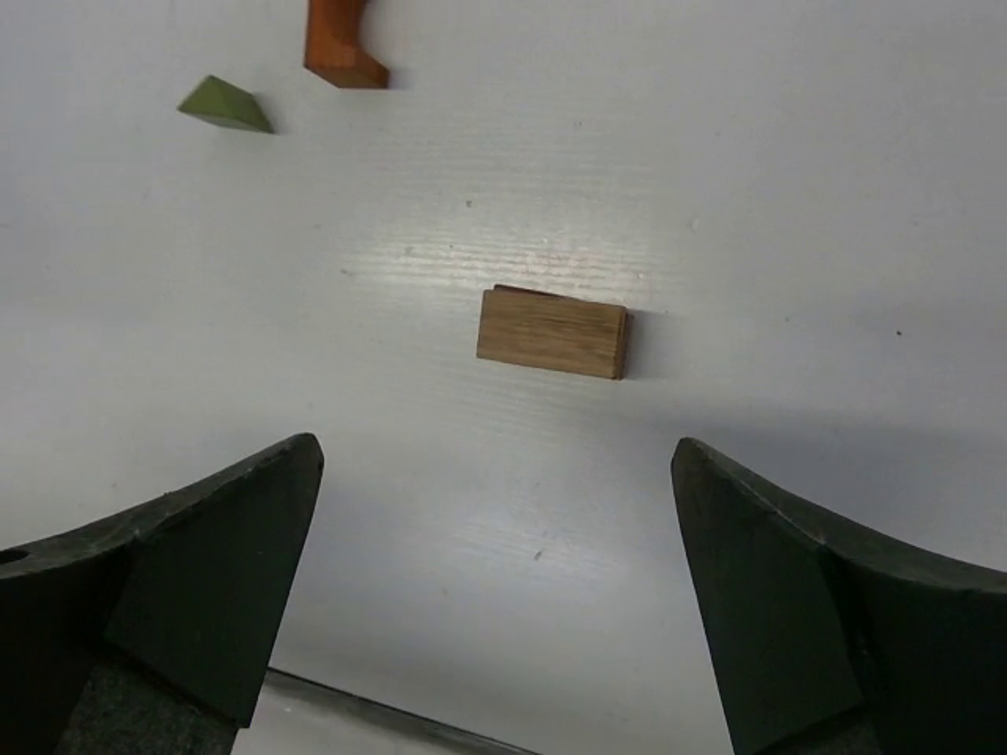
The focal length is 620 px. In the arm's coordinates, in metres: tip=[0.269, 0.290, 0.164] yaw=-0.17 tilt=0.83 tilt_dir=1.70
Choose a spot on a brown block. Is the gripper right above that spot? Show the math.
Brown block: at (334, 54)
Where the gripper would land: (606, 387)
Gap right in the picture ≈ -0.124 m
Gap up in the picture ≈ 0.156 m
Picture right, in the arm's axes = (cos(yaw), sin(yaw)) = (cos(-0.17), sin(-0.17)) = (0.986, -0.169)
Picture up, in the arm's axes = (-sin(yaw), cos(yaw)) = (0.169, 0.986)
Move = gap right · picture right + gap up · picture up = -0.124 · (0.986, -0.169) + 0.156 · (0.169, 0.986) = (-0.096, 0.175) m
Target = tip + move = (0.269, 0.290) + (-0.096, 0.175) = (0.173, 0.465) m
Length of the move = √((-0.096)² + 0.175²) = 0.200 m
Lined up (within 0.02 m)? 0.200 ≥ 0.02, so no
